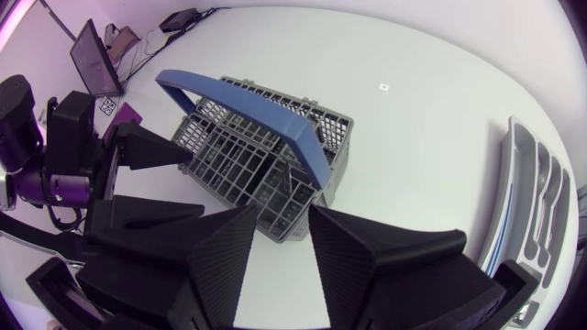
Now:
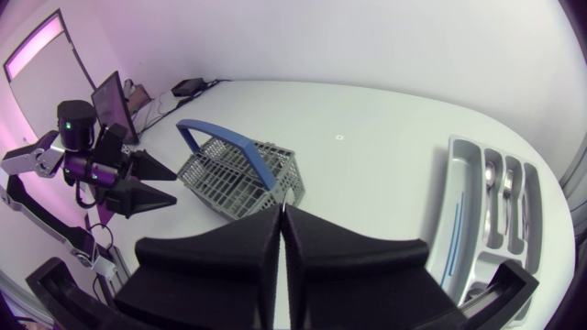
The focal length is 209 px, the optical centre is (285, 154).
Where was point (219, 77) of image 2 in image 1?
[216, 5]
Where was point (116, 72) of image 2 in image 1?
[89, 21]
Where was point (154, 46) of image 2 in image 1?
out of view
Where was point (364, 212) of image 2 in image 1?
[421, 199]
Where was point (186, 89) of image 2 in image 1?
[177, 22]
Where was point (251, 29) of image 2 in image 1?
out of view
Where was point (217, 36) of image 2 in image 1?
out of view
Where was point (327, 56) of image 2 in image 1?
out of view
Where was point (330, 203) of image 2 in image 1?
[381, 183]
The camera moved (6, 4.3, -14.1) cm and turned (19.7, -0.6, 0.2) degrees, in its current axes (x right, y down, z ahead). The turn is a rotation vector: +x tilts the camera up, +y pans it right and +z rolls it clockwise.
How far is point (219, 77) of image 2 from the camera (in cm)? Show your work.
Same point in image 1: (216, 5)
Lens distortion: too large to triangulate
Depth by eye ≈ 105.1 cm
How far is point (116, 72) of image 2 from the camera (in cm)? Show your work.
Same point in image 1: (89, 21)
Lens distortion: too large to triangulate
Depth by eye ≈ 67.8 cm
